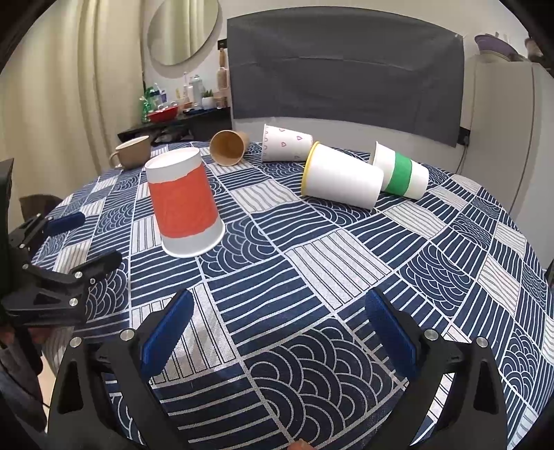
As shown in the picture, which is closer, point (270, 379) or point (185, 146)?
point (270, 379)

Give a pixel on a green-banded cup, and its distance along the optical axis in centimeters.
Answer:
(398, 171), 25.1 centimeters

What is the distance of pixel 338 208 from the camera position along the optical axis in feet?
0.853

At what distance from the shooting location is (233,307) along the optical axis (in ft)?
0.497

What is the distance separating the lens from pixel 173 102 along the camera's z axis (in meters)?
1.000

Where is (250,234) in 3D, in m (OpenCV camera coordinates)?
(-0.027, 0.004, 0.223)

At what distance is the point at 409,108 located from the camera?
70.0 centimetres

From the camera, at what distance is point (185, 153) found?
17.2 centimetres

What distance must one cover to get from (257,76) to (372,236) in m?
1.025

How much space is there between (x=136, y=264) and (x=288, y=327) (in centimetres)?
16.5

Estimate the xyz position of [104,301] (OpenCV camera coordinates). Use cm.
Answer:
(-16.4, 6.7, 14.5)

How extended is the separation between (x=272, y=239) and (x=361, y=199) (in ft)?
0.377

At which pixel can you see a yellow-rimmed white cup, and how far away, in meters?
(341, 180), 0.230 meters

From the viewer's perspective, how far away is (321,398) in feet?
0.312

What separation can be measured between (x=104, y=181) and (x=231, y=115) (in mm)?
819

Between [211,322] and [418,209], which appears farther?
[418,209]

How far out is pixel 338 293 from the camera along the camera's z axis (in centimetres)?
15.9

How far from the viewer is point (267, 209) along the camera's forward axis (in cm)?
25.8

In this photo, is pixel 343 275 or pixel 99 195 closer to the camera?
pixel 343 275
